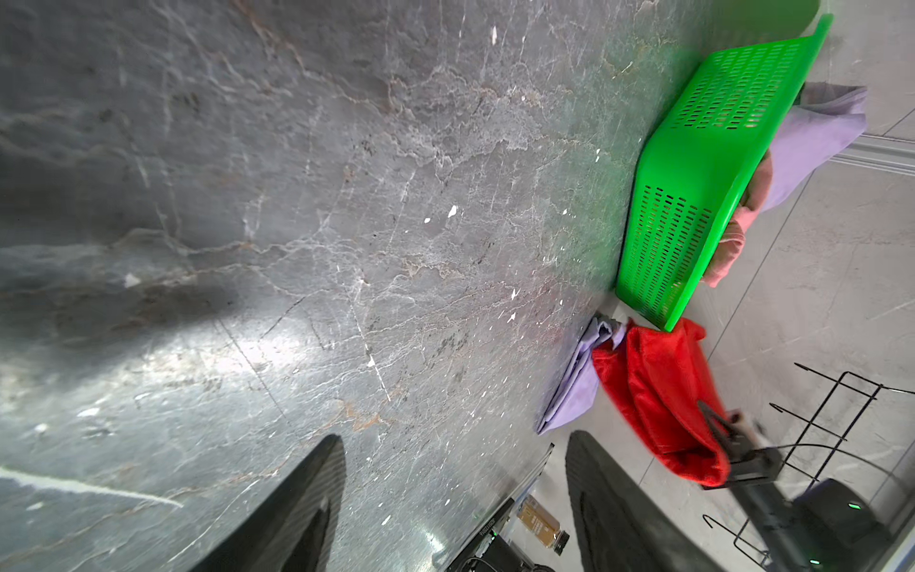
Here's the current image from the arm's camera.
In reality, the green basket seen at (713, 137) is 10.4 centimeters wide.
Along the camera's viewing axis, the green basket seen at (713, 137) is 29.8 centimeters out.
